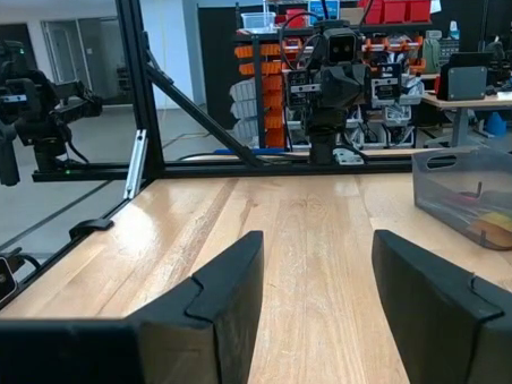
The forward distance from the fingertips along the gripper's axis to the grey container @ 500,196 is 30.4 cm.
To grasp the grey container @ 500,196, the jaws have to slide right.
